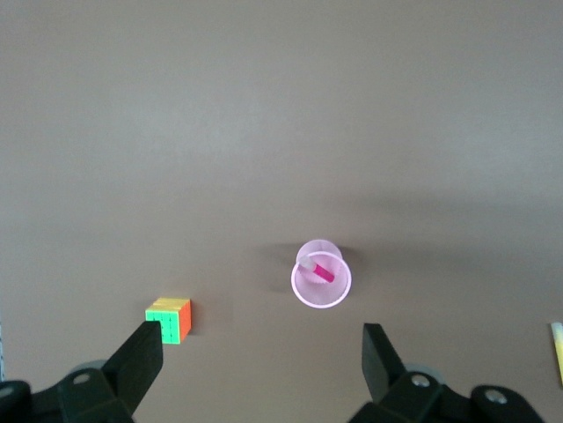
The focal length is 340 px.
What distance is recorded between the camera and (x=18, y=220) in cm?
65.1

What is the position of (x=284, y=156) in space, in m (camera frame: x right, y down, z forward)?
(0.001, -0.102, 0.594)

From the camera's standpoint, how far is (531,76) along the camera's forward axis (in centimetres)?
54.2

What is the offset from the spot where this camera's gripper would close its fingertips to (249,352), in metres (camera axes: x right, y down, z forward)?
(-0.056, 0.199, 0.486)

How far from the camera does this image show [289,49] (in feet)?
1.862

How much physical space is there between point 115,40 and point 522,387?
95.3 cm

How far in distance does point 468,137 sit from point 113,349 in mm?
764

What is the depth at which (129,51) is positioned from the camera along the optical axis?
0.589 m

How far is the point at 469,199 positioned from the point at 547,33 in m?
0.279

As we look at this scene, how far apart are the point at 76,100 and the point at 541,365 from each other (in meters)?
0.962

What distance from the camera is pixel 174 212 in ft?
2.046

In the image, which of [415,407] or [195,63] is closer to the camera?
[415,407]

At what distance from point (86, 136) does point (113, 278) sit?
0.269 metres

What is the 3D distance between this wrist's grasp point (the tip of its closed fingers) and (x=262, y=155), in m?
0.464

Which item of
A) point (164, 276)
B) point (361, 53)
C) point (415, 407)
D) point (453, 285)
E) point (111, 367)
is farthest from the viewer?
point (164, 276)

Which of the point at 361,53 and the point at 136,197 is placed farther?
the point at 136,197

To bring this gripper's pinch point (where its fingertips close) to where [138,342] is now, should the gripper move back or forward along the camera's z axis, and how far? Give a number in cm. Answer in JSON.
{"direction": "back", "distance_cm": 3.5}

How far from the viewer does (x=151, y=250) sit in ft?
2.090

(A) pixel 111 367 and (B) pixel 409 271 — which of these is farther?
(B) pixel 409 271

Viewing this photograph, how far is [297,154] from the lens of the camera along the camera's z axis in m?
0.591

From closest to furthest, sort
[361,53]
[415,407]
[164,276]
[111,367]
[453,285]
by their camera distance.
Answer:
[415,407] < [111,367] < [361,53] < [453,285] < [164,276]

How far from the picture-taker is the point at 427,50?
550 mm

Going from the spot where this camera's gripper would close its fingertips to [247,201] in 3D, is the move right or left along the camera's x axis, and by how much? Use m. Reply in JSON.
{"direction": "left", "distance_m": 0.054}

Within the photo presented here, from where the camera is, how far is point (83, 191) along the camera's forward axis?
24.89 inches

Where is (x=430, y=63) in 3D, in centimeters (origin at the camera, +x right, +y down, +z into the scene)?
(24.0, -24.7, 55.2)

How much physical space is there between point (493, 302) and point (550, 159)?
260 millimetres

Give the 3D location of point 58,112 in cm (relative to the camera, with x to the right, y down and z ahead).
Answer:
(-41.0, -18.7, 61.5)
